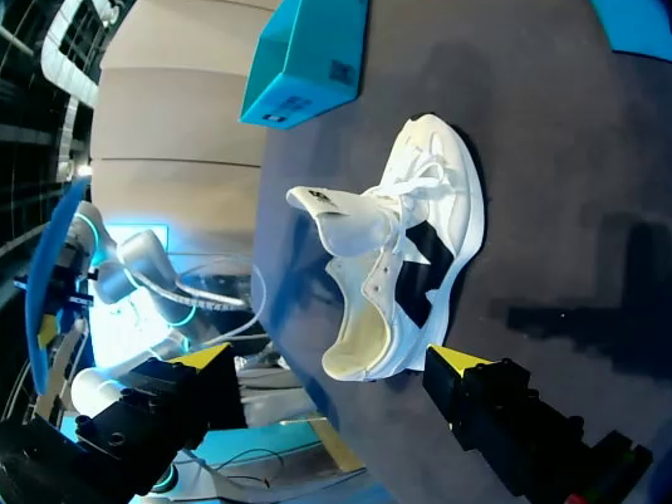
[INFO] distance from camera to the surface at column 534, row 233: 18.7cm
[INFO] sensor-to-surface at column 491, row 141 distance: 21.7cm
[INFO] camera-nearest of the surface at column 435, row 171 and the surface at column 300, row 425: the surface at column 435, row 171
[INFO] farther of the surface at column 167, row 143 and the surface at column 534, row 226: the surface at column 167, row 143
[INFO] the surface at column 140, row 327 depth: 141.4cm
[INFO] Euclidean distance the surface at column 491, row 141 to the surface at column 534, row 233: 10.1cm
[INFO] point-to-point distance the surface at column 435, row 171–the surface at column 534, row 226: 10.5cm
